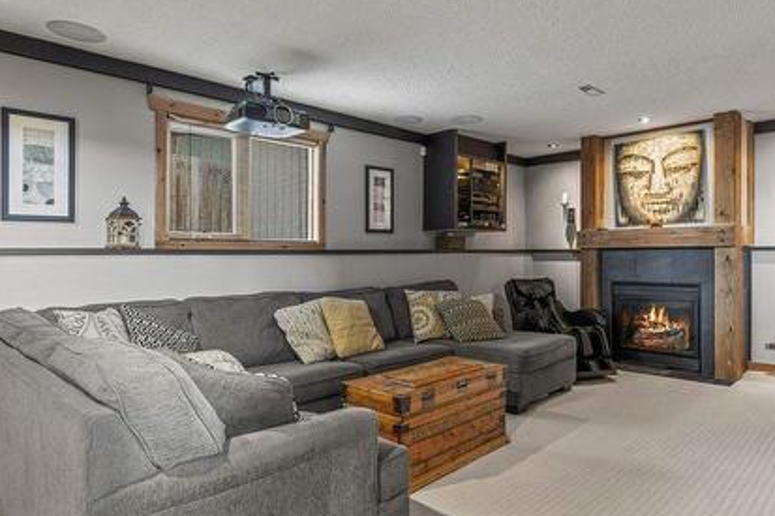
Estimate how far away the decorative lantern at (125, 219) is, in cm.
356.2
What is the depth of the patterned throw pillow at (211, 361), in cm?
290.4
